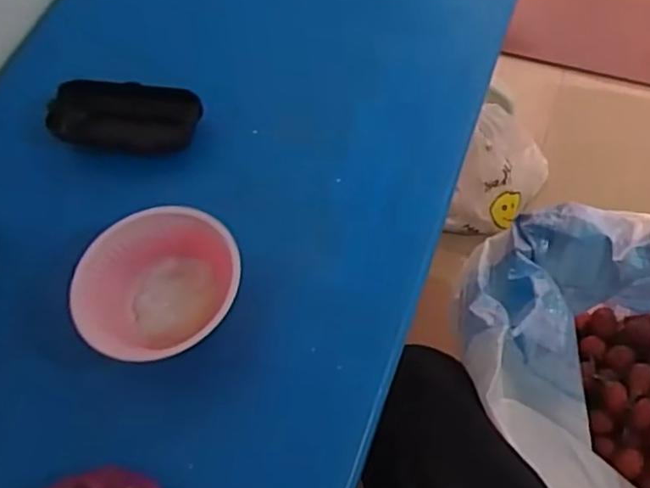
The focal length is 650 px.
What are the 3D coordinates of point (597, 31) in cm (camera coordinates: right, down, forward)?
(62.0, -48.7, 138.9)

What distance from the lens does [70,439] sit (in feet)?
3.991

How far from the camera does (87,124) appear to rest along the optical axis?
0.561 metres

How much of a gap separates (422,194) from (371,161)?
51mm

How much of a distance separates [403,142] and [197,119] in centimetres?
16.2

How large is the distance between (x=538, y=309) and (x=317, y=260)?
355 mm

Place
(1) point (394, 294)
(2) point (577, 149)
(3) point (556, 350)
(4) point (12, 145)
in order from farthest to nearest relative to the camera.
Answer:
(2) point (577, 149), (3) point (556, 350), (4) point (12, 145), (1) point (394, 294)

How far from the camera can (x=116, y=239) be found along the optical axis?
1.523 ft

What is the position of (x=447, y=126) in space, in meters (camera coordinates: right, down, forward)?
(0.099, -0.095, 0.514)

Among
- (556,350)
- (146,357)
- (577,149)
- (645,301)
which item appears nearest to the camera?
(146,357)

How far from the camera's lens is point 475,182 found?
3.682 feet

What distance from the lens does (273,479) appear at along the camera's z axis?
0.417 meters

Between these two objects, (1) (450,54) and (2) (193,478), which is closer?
(2) (193,478)

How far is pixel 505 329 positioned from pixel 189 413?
37.0 centimetres

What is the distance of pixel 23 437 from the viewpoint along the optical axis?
43.94 inches

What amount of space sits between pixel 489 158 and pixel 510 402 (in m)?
0.539

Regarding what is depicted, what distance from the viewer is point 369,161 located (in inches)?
20.22

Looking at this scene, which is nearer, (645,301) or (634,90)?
(645,301)

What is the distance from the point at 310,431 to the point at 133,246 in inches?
6.77

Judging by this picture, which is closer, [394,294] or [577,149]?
[394,294]

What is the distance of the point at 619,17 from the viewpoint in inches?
54.87

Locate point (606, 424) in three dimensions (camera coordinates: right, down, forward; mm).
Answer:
(417, 270, 914)

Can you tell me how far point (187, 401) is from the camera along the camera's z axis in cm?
43.0
